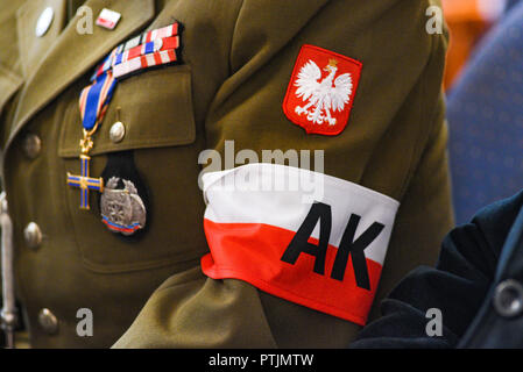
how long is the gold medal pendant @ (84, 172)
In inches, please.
I make the gold medal pendant @ (84, 172) about 2.6 in.
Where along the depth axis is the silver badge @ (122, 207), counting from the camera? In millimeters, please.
The silver badge @ (122, 207) sits about 864 mm away.
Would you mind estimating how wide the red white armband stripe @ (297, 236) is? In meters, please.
0.102 m or so.
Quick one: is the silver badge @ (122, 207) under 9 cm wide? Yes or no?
Yes
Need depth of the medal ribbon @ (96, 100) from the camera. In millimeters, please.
It's 877 mm away.
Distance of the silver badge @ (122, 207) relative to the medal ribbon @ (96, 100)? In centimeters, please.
Looks like 9.7 cm.
